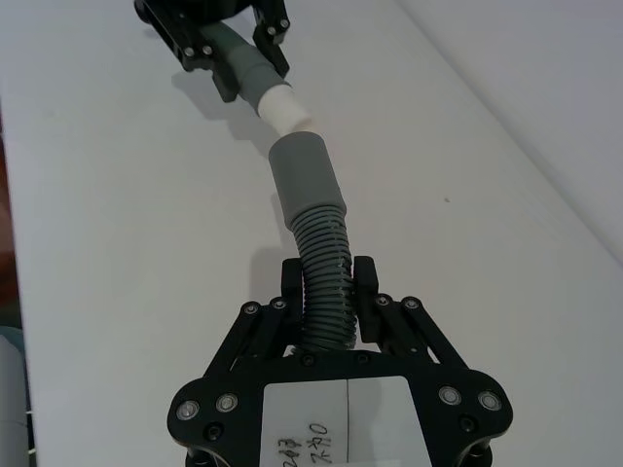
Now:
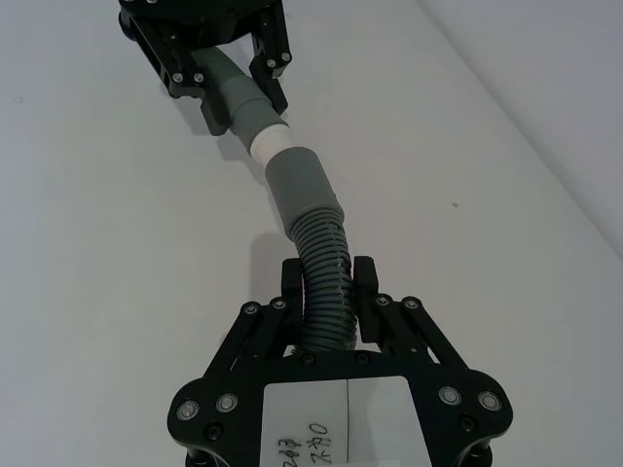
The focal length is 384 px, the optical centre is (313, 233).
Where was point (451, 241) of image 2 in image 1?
[445, 239]
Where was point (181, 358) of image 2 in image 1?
[207, 344]
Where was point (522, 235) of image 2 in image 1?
[510, 232]
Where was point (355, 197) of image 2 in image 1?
[357, 201]
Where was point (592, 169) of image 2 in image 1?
[575, 171]
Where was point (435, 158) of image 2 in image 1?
[428, 164]
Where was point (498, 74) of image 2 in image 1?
[485, 86]
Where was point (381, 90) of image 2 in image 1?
[377, 105]
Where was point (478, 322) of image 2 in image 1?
[471, 310]
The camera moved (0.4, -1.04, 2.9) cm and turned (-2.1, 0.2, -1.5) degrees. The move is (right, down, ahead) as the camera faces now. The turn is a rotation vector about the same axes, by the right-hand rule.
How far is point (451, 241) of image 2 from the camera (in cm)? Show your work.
Match in image 1: (445, 239)
Lens distortion: small
With the camera's turn undone = (445, 239) rotated by (2.1, -0.2, 1.5) degrees = (443, 228)
Parallax in y = 228 − 241 = -13 px
Pixels from centre = 228 − 233 = -5 px
Depth = (focal length × move down − pixels from centre × move ahead) ÷ parallax = (384 × (-1.04) − (-5) × 2.9) ÷ (-13) = (-399.36 − (-14.5)) ÷ (-13) = -384.86 ÷ (-13) = 29.6 cm
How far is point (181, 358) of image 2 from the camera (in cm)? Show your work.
Match in image 1: (207, 344)
Lens distortion: small
With the camera's turn undone = (207, 344) rotated by (2.1, -0.2, 1.5) degrees = (204, 326)
Parallax in y = 326 − 358 = -32 px
Pixels from centre = 326 − 233 = 93 px
Depth = (focal length × move down − pixels from centre × move ahead) ÷ parallax = (384 × (-1.04) − 93 × 2.9) ÷ (-32) = (-399.36 − 269.7) ÷ (-32) = -669.06 ÷ (-32) = 20.9 cm
